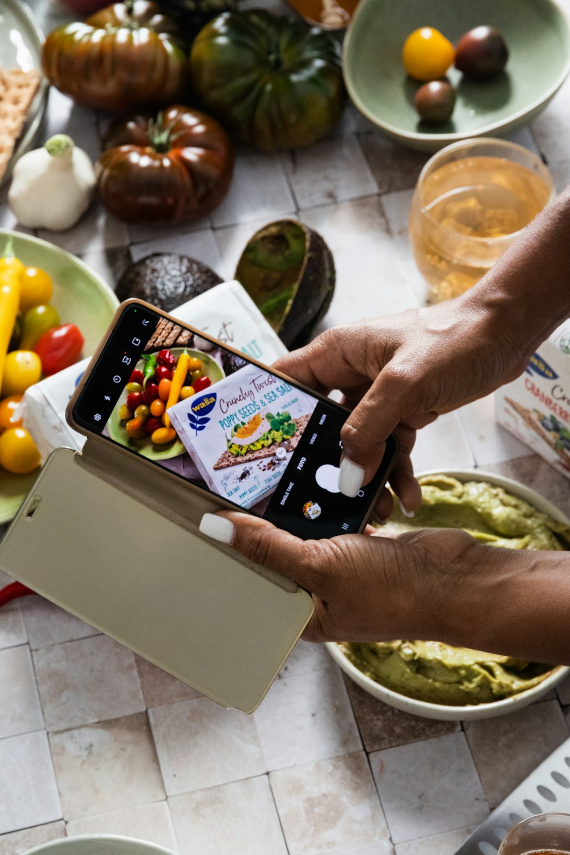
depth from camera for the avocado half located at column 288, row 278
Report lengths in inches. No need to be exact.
About 28 in.
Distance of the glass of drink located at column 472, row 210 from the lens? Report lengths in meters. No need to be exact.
About 0.73 m.
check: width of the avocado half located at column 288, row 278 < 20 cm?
Yes.
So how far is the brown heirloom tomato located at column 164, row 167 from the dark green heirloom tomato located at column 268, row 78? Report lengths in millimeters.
About 93 mm.
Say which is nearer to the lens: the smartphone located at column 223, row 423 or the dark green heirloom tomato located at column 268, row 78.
The smartphone.
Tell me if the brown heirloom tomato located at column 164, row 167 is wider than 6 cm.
Yes.
